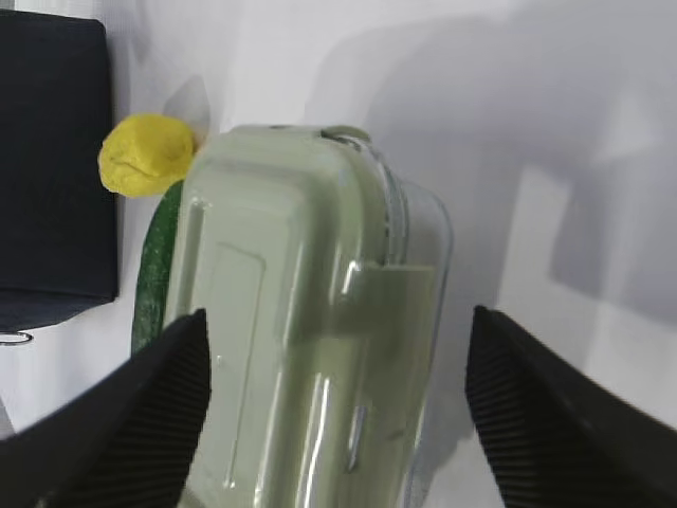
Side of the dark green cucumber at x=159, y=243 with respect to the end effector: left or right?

left

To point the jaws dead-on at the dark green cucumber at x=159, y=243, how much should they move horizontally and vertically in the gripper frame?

left: 8.6 cm / down: 3.9 cm

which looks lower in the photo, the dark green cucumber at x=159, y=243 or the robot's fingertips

the robot's fingertips

